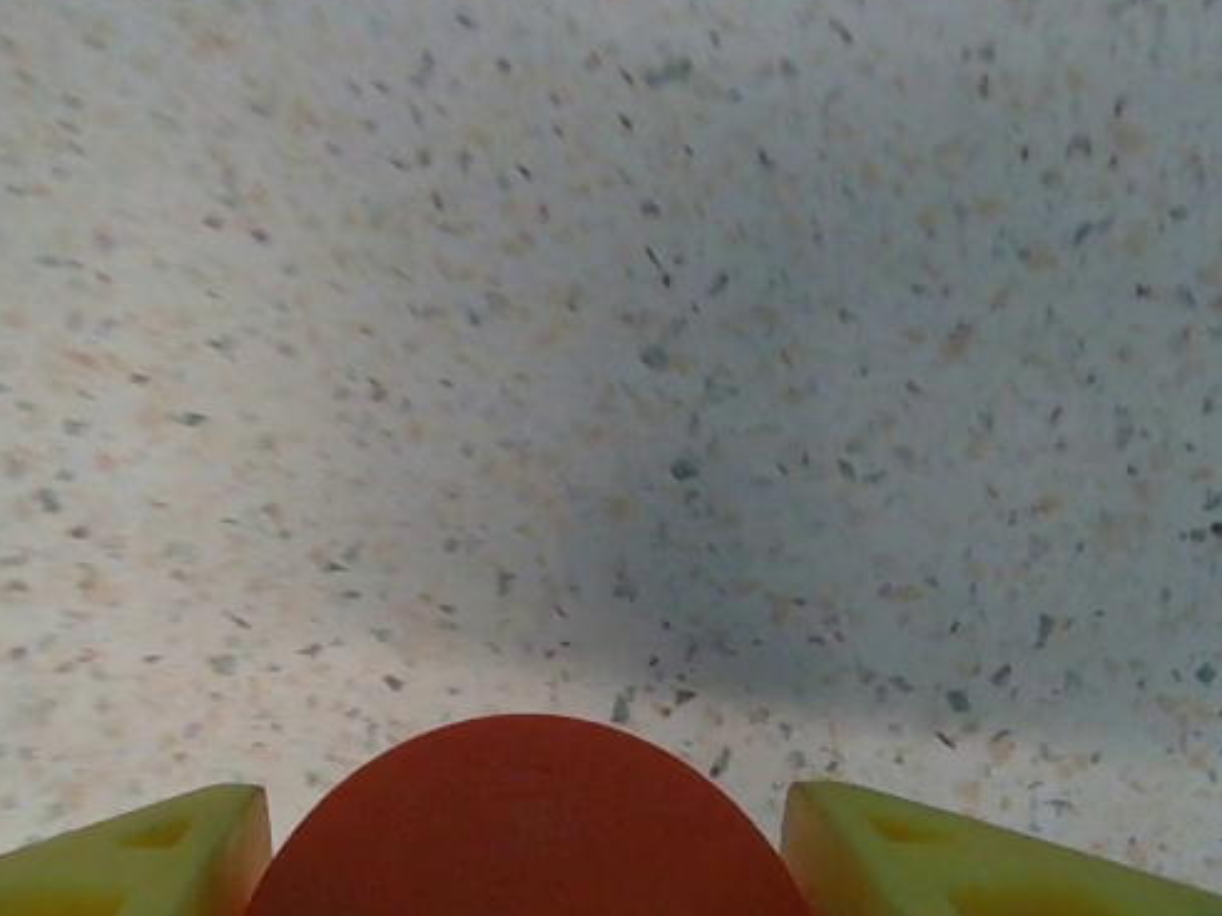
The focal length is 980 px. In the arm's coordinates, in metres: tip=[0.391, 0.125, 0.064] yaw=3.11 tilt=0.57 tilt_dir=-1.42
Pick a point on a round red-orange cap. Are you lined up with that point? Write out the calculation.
Round red-orange cap: at (531, 899)
Going straight down, the gripper lands at: (528, 834)
Offset right in the image ~ 0.002 m
Offset up in the image ~ -0.001 m
Image right, in the arm's axes = (cos(yaw), sin(yaw)) = (cos(3.11), sin(3.11)) = (-1.000, 0.032)
Image up, in the arm's axes = (-sin(yaw), cos(yaw)) = (-0.032, -1.000)
Move = offset right * image right + offset up * image up = 0.002 * (-1.000, 0.032) + (-0.001) * (-0.032, -1.000) = (-0.002, 0.001) m
Target = tip + move = (0.391, 0.125) + (-0.002, 0.001) = (0.389, 0.126) m
Distance to move = sqrt((-0.002)**2 + 0.001**2) = 0.002 m
Lined up (within 0.02 m)? 0.002 < 0.02, so yes
